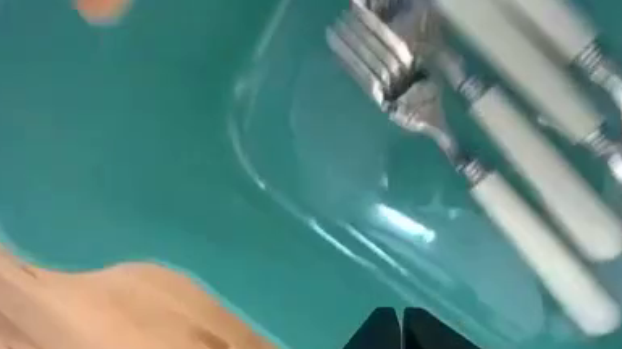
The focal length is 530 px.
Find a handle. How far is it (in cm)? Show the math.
Location: (585, 302)
Opposite edges: (482, 178), (610, 330)
Span in pixels = √((610 - 482)² + (330 - 178)²) = 199 px
True span ≈ 8.3 cm
Depth = focal length × true span / span in pixels = 530 × 8.3 / 199 = 22.1 cm
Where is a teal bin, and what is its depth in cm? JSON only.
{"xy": [180, 144], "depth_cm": 20.5}
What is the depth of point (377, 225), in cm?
23.6
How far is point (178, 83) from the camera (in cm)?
19.3
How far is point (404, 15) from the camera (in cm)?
21.0
